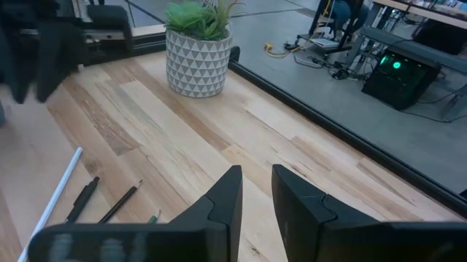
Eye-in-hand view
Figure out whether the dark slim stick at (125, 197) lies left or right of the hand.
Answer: Relative to the gripper, the dark slim stick at (125, 197) is on the left.
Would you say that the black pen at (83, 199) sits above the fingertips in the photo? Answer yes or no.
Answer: No.
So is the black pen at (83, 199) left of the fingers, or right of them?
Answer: Horizontally, the black pen at (83, 199) is offset from the gripper to the left.
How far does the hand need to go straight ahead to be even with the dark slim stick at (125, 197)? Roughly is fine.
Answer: Along where the gripper points, the separation between its tips and the dark slim stick at (125, 197) is 16 cm.
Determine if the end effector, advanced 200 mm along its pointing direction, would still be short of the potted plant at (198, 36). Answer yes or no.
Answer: yes
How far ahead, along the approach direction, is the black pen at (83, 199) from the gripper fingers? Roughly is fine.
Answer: Depth-wise, along the approach, the black pen at (83, 199) lies in front of the fingers by 15 cm.
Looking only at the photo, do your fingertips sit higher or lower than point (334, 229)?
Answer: In the photo, the fingertips appear higher than point (334, 229).
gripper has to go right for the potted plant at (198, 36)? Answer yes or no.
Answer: no
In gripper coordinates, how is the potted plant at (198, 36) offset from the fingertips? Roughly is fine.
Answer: The TCP reaches the potted plant at (198, 36) after a tool-frame translation of 8 cm left, 7 cm up and 38 cm forward.
